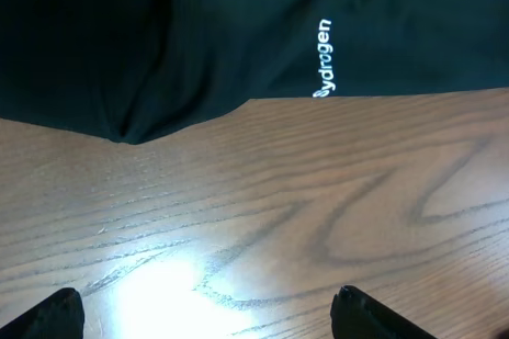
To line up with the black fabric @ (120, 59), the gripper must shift left.
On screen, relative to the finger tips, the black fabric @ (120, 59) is higher.
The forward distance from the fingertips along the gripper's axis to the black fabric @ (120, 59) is 6.0in.
